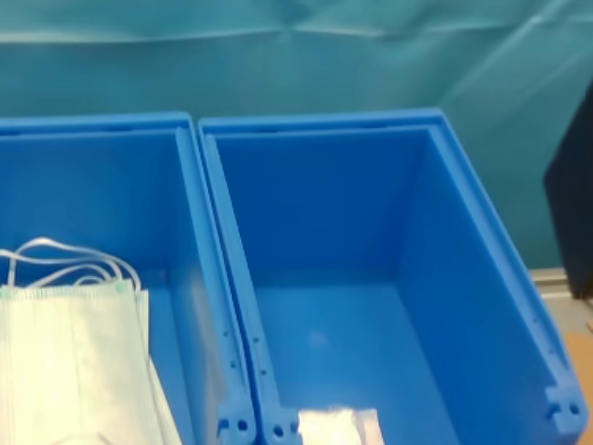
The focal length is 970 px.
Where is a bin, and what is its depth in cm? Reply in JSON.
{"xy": [385, 294], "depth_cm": 65.1}
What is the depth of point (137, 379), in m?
0.573
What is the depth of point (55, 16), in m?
0.678
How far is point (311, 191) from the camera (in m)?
0.608
